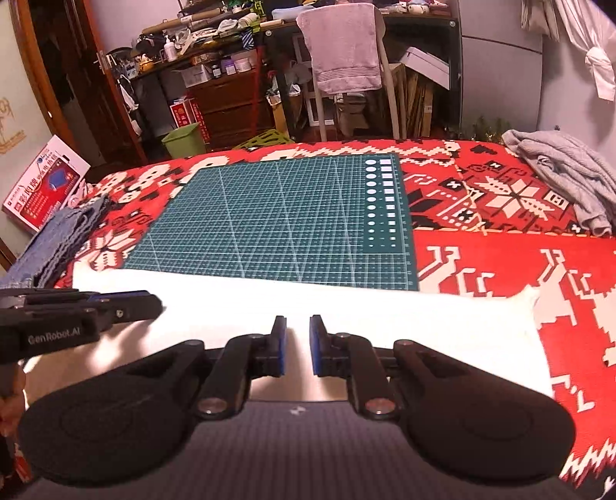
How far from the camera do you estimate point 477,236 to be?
0.705ft

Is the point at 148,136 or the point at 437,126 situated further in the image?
the point at 148,136

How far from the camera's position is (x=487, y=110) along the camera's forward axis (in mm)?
1090

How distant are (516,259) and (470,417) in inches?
8.10

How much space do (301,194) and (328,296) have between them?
0.519ft

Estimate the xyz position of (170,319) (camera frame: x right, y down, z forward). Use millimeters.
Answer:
(-92, 49, 193)

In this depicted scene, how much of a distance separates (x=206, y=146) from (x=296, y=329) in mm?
1949

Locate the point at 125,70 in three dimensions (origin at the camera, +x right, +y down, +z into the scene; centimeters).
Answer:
(-123.7, -132.2, 147.5)

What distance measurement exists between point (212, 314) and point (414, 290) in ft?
0.47

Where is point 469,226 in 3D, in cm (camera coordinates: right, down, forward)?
(15.8, -2.4, 22.6)

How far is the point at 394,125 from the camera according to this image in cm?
105.5

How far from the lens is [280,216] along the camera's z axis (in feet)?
0.94

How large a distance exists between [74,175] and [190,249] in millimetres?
1563

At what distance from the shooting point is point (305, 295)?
0.19 meters

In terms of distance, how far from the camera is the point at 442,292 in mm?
185

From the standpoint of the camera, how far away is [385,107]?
1.30 meters

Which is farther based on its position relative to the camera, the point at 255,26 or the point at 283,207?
the point at 255,26

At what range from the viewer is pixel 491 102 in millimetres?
1054

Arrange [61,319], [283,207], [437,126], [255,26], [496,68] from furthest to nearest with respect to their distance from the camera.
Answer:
1. [437,126]
2. [255,26]
3. [496,68]
4. [283,207]
5. [61,319]

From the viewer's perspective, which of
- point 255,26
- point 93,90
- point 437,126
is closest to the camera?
point 255,26

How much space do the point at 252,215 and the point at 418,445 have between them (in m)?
0.28

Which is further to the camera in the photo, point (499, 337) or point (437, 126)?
point (437, 126)

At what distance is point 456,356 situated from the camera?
0.430 ft
